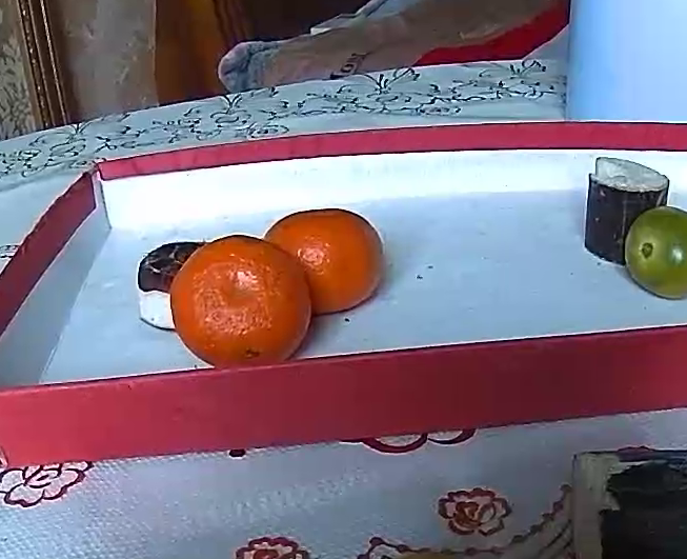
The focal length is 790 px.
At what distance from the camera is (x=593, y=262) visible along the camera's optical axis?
0.31m

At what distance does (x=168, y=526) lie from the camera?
19.4 cm

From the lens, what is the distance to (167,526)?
0.19m

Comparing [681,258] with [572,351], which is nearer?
[572,351]

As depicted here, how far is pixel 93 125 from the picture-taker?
0.59 metres

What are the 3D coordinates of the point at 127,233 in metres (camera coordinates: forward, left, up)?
(0.371, 0.103, 0.024)

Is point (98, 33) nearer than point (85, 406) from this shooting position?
No

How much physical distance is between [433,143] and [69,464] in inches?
9.23

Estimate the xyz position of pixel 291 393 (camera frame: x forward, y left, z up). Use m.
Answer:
(0.206, 0.014, -0.030)

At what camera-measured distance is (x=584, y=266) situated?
307mm

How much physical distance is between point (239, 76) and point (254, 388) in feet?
3.40

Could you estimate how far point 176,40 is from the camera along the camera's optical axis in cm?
121.2

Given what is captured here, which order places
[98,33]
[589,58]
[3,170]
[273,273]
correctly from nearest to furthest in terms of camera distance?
[273,273], [589,58], [3,170], [98,33]

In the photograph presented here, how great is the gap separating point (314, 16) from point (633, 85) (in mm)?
1052

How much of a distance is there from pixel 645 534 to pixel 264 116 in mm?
461

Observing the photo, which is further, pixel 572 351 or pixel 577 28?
pixel 577 28

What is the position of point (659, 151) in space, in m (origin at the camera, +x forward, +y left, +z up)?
(0.382, -0.162, 0.070)

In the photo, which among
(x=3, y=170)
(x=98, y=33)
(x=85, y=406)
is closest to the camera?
(x=85, y=406)

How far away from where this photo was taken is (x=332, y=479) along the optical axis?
0.21 meters

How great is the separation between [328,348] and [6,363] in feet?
0.36

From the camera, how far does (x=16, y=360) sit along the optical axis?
251 millimetres

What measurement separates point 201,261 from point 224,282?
11mm

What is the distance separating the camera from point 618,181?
30.0cm
